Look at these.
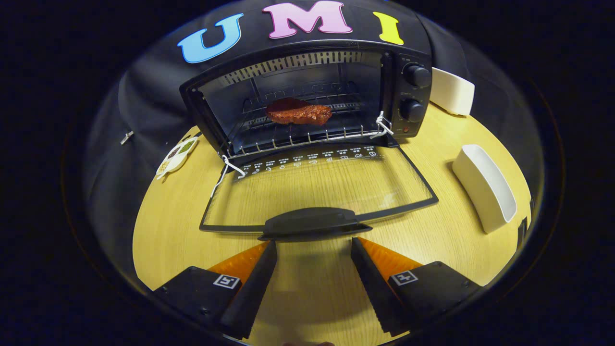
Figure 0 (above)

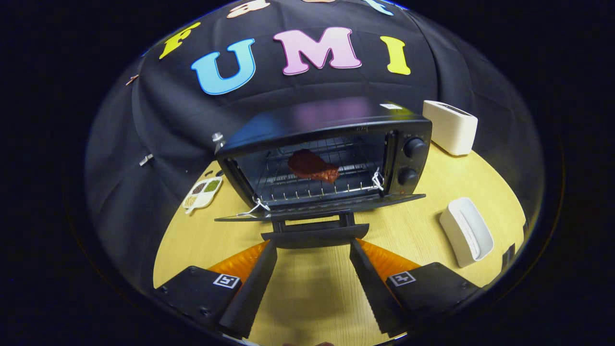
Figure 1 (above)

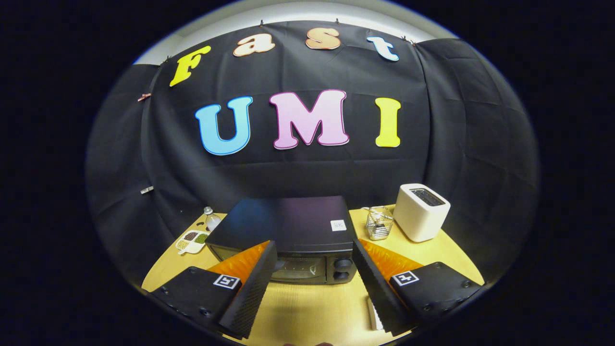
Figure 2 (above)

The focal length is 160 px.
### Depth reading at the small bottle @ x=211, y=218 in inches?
16.5 inches

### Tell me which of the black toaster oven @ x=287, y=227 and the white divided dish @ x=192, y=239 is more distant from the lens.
The white divided dish

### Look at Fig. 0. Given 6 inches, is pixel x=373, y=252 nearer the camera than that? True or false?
True

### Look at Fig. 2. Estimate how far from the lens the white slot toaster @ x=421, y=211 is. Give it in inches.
14.9 inches

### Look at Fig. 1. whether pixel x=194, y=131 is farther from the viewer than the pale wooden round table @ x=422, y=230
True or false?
True

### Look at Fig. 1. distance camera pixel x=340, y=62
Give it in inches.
19.0 inches

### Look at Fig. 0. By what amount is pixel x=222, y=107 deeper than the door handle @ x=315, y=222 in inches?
2.0 inches

